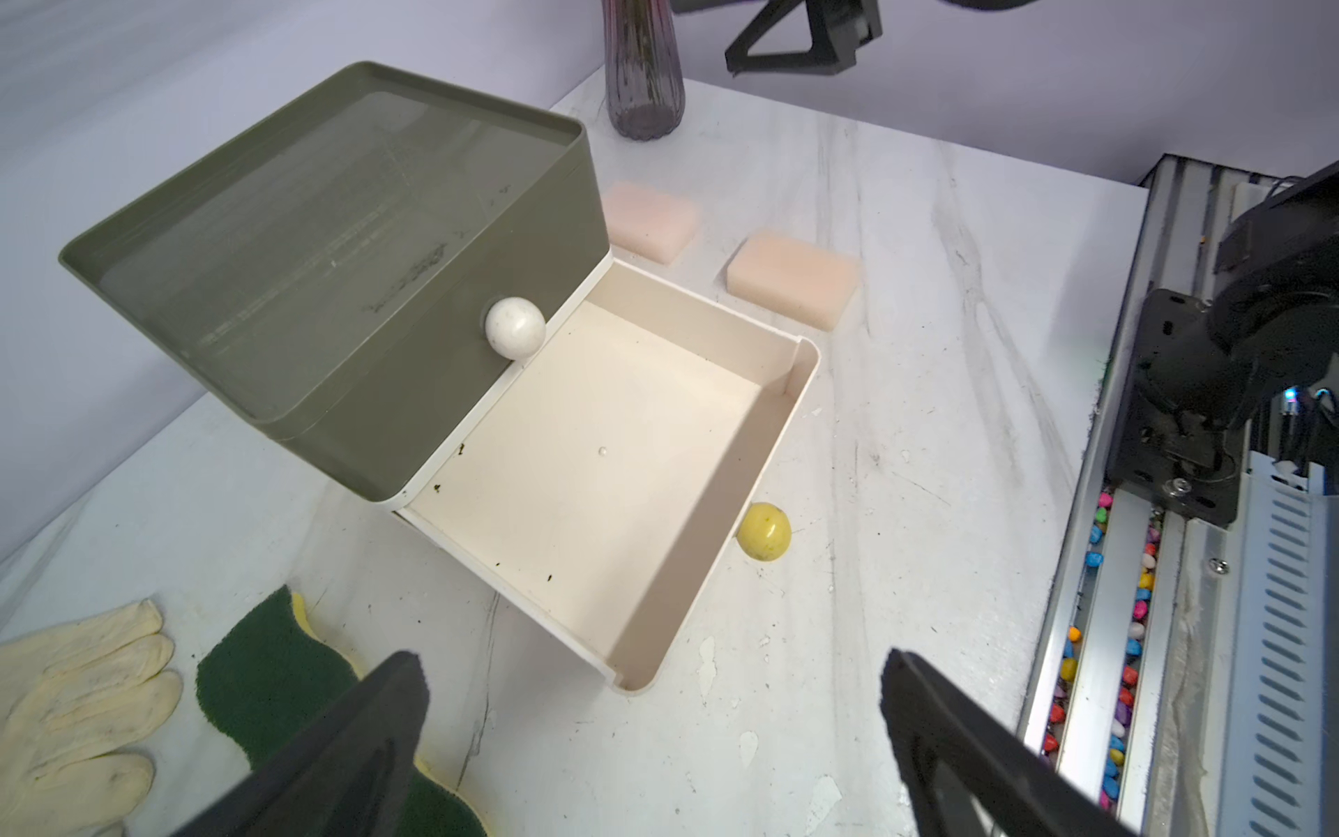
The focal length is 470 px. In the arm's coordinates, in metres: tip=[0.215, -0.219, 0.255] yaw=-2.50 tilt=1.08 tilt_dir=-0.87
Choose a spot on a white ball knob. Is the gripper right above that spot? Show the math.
White ball knob: pixel (513, 323)
Where the gripper would land: (700, 731)
Offset right in the picture ≈ -0.076 m
Offset up in the picture ≈ 0.148 m
Picture right, in the arm's axes = (cos(yaw), sin(yaw)) = (cos(-2.50), sin(-2.50)) = (-0.801, -0.598)
Picture up, in the arm's axes = (-sin(yaw), cos(yaw)) = (0.598, -0.801)
Move = offset right * picture right + offset up * picture up = -0.076 * (-0.801, -0.598) + 0.148 * (0.598, -0.801) = (0.149, -0.073) m
Goal = tip + move = (0.215, -0.219) + (0.149, -0.073) = (0.364, -0.292) m
Length of the move = sqrt(0.149^2 + (-0.073)^2) = 0.166 m
Lined up (within 0.02 m)? 0.166 >= 0.02, so no
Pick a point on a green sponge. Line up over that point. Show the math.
Green sponge: pixel (272, 678)
Where the gripper would land: (700, 731)
Offset right in the picture ≈ -0.280 m
Offset up in the picture ≈ 0.027 m
Picture right, in the arm's axes = (cos(yaw), sin(yaw)) = (cos(-2.50), sin(-2.50)) = (-0.801, -0.598)
Picture up, in the arm's axes = (-sin(yaw), cos(yaw)) = (0.598, -0.801)
Move = offset right * picture right + offset up * picture up = -0.280 * (-0.801, -0.598) + 0.027 * (0.598, -0.801) = (0.240, 0.146) m
Goal = tip + move = (0.215, -0.219) + (0.240, 0.146) = (0.455, -0.073) m
Length of the move = sqrt(0.240^2 + 0.146^2) = 0.281 m
Lined up to begin with (within 0.02 m)? 0.281 >= 0.02, so no
